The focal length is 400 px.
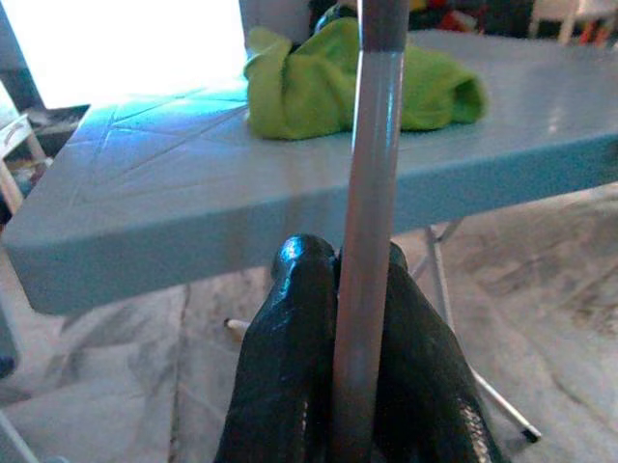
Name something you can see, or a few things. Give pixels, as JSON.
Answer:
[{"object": "thin pink hanger", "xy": [372, 174]}]

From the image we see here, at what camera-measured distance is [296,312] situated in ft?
0.21

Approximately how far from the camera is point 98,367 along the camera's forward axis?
3.412 ft

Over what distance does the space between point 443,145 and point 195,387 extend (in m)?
0.93

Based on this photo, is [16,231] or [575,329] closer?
[16,231]

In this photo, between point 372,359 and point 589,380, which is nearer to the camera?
point 372,359

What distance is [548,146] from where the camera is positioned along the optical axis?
0.24 meters

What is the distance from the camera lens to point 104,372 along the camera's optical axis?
1025 millimetres

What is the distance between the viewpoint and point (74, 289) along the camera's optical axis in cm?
18.3

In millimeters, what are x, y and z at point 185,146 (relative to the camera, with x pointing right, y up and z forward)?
(-92, 61, 282)

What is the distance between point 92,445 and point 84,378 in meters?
0.21

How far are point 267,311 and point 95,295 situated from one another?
0.15 meters

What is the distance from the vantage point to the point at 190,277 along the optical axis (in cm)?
20.2

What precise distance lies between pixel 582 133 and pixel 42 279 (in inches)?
12.65

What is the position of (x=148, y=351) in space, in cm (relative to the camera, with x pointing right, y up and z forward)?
(-45.6, -33.5, 107.7)

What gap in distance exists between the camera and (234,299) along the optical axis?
4.063 feet

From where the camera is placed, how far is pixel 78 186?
225 millimetres

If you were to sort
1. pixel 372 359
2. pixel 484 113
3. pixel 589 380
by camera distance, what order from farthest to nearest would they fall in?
pixel 589 380, pixel 484 113, pixel 372 359
